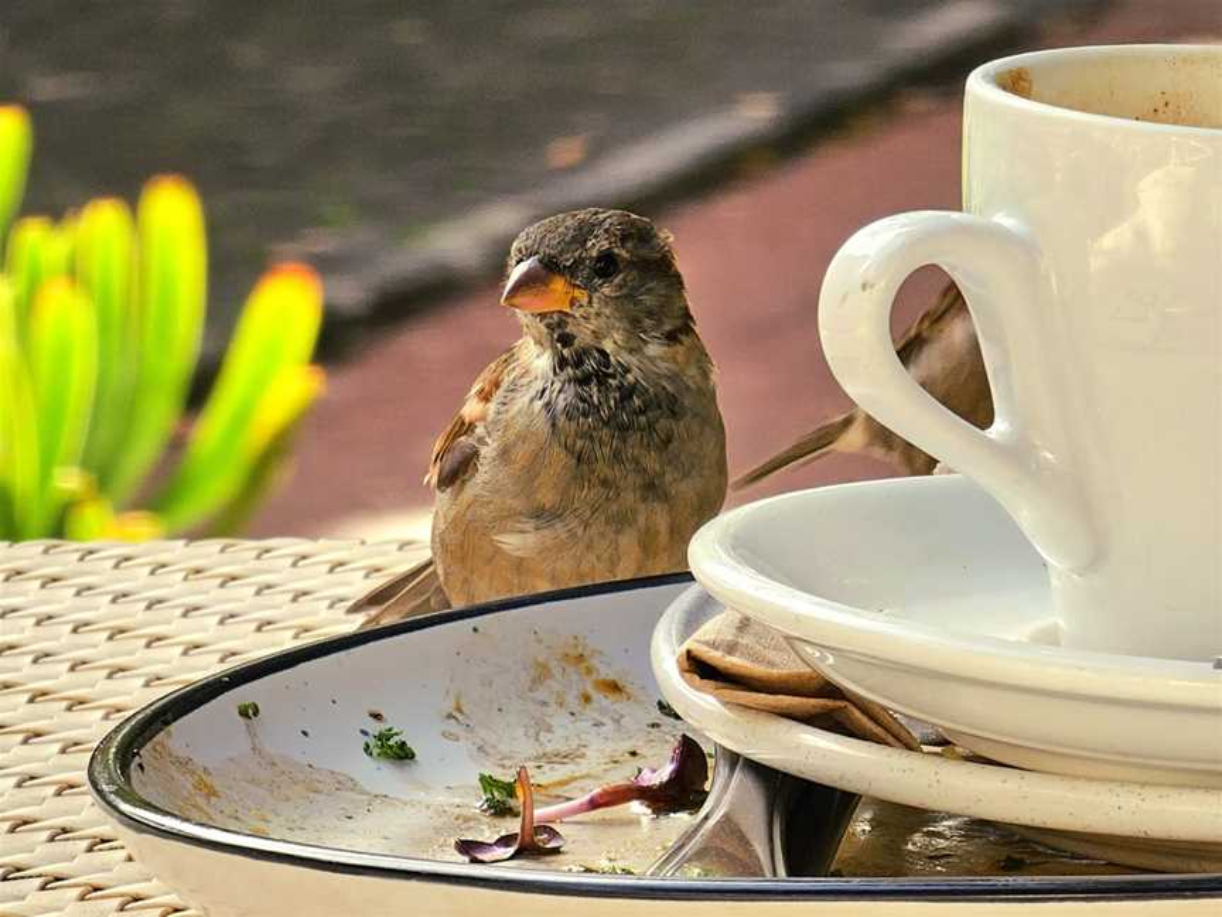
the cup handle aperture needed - 0.031 meters
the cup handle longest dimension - 0.065 meters
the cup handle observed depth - 0.518 meters
